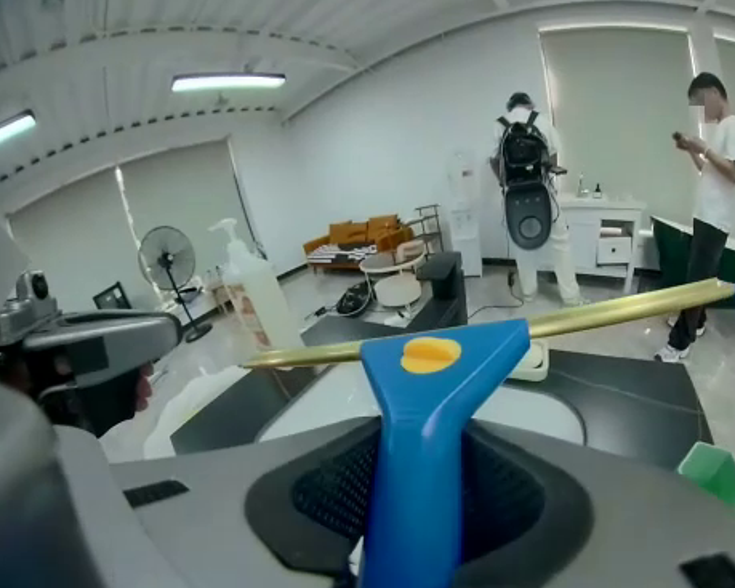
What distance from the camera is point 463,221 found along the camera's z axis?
2.395 meters

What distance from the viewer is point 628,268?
4.611ft

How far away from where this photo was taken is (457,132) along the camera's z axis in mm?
2438

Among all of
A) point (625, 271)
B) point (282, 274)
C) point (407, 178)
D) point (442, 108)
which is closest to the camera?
point (625, 271)

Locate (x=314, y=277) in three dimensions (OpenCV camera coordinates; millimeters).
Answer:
(-899, -269, 4175)

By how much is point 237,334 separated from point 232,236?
2.904 meters

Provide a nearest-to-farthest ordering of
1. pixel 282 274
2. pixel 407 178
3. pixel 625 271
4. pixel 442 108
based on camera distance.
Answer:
pixel 625 271, pixel 442 108, pixel 407 178, pixel 282 274

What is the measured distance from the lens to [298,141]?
163.18 inches

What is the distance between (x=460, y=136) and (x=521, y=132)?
144.6 centimetres

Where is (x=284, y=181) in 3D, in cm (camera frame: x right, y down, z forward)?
(-161.3, -207.2, 436.8)

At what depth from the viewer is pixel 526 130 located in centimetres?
120.7

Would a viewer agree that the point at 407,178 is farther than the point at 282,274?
No

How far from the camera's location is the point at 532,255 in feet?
5.752

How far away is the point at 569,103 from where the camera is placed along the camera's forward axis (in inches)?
60.25

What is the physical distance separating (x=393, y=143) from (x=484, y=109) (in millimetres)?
1303

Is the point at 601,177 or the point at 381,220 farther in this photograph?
the point at 381,220

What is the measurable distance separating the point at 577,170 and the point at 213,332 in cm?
486.0

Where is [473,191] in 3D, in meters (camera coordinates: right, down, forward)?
(1.083, -1.106, 2.289)

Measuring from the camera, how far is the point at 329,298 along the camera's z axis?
10.421 ft

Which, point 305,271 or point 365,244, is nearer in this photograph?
point 365,244

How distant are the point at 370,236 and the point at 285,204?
192.1cm

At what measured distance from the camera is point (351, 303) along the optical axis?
2571 millimetres

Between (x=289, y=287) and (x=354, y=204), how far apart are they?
174.9 cm
